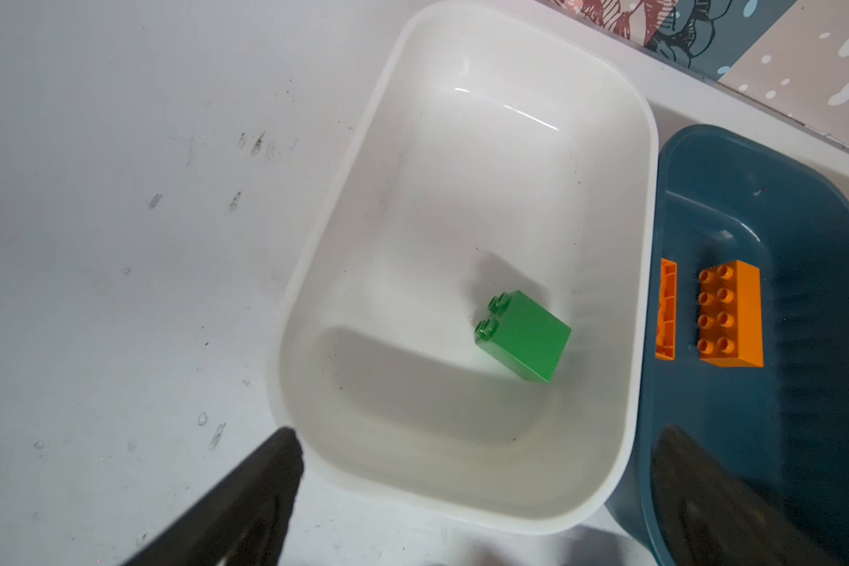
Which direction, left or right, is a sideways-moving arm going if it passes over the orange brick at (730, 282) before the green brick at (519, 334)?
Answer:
left
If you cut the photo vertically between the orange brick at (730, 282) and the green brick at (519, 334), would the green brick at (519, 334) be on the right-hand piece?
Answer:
no
